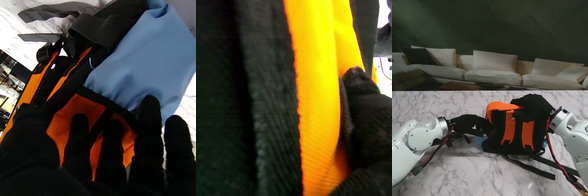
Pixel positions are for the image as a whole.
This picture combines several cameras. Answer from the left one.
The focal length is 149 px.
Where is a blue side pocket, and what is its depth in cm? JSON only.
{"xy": [147, 60], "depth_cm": 12.6}
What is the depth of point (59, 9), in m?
0.255
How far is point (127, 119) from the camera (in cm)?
13.3
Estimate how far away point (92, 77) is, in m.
0.130
